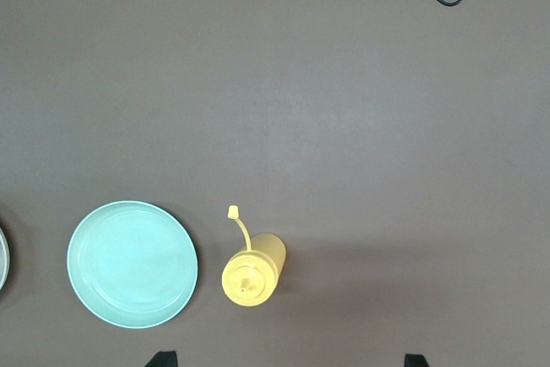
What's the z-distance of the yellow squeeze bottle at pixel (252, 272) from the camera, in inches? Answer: 17.0 inches
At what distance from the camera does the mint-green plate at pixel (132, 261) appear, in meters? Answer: 0.594 meters
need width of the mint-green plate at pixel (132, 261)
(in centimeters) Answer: 19.6 centimeters
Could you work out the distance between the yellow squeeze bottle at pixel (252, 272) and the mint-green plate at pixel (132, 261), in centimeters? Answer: 26.9 centimeters
